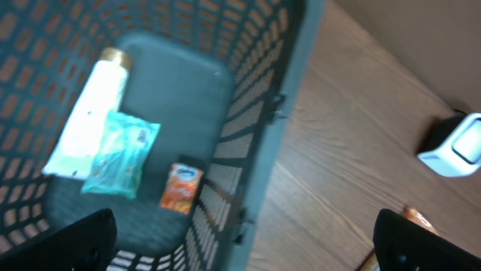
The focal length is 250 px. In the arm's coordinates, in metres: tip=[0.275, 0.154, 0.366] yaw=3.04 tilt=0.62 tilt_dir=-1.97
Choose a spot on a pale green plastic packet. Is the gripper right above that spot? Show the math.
Pale green plastic packet: at (114, 178)
Where the gripper would land: (200, 181)
Gap right in the image ~ -0.132 m
Gap up in the image ~ 0.005 m
Image right, in the arm's axes = (cos(yaw), sin(yaw)) = (cos(3.04), sin(3.04)) = (-0.995, 0.101)
Image up, in the arm's axes = (-sin(yaw), cos(yaw)) = (-0.101, -0.995)
Move = gap right * image right + gap up * image up = -0.132 * (-0.995, 0.101) + 0.005 * (-0.101, -0.995) = (0.131, -0.018) m
New position = tip + move = (0.275, 0.154) + (0.131, -0.018) = (0.406, 0.136) m
Length of the move = sqrt(0.131**2 + (-0.018)**2) = 0.132 m
Lined up (within 0.02 m)? 0.132 >= 0.02, so no
